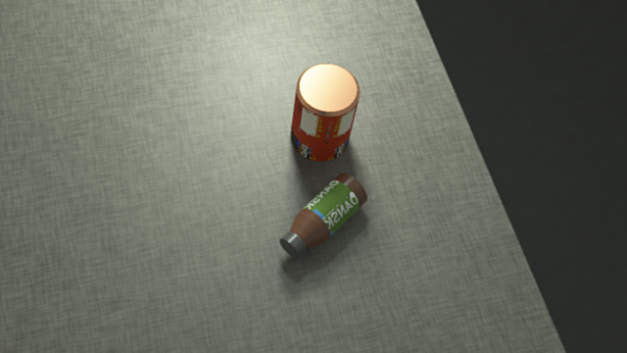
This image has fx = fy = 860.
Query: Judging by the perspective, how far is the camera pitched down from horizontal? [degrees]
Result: 60
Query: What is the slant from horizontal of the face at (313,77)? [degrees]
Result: 0
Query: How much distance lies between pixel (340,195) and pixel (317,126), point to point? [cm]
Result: 8.5
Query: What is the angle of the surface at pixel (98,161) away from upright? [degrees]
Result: 90
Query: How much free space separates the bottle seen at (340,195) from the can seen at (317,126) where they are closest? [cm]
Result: 3.3
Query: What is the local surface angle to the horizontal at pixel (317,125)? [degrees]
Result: 90
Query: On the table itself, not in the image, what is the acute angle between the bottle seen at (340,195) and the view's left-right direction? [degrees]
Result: 48
